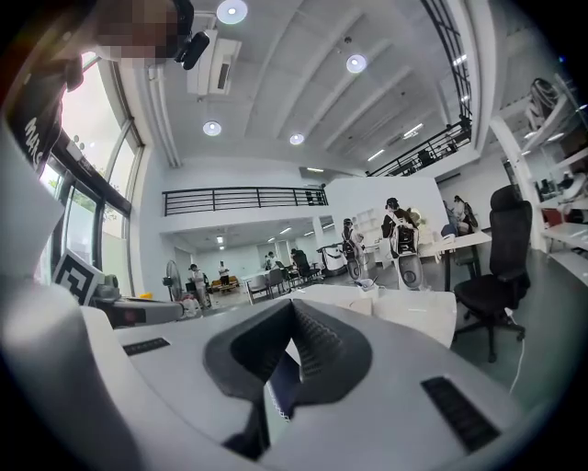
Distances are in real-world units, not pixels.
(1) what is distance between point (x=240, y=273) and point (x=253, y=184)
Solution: 4.58 m
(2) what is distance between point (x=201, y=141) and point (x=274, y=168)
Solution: 3.02 m
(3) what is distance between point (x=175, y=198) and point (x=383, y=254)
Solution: 6.51 m
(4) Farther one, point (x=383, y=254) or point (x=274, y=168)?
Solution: point (x=274, y=168)
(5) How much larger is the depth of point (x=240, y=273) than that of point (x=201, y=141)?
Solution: 2.71 m
